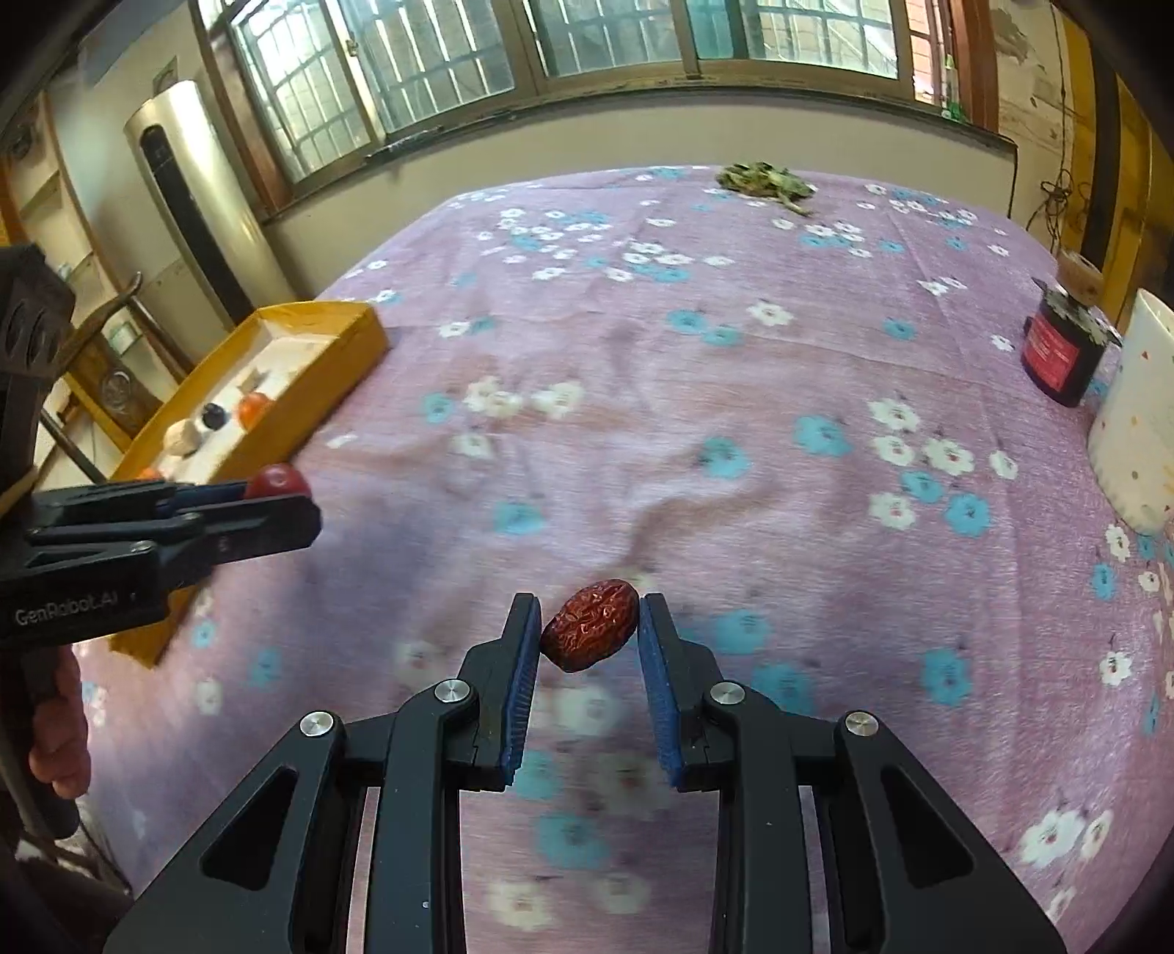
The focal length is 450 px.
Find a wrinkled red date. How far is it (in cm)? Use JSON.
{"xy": [591, 624], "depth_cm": 11.4}
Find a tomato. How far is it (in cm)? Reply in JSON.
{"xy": [277, 481], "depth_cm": 13.4}
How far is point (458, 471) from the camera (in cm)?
21.3
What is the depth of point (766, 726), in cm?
6.7
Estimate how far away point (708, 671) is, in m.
0.088
